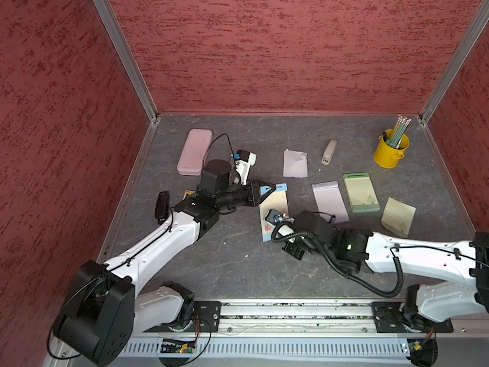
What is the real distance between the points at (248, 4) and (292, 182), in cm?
60.9
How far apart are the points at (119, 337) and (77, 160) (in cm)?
55.4
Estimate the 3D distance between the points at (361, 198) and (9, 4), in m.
1.049
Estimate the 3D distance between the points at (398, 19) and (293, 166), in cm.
61.0
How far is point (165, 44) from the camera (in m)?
1.008
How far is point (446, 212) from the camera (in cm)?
95.7
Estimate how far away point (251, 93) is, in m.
1.181
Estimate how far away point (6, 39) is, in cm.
59.2
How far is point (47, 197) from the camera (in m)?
0.696
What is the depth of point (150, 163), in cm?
107.2
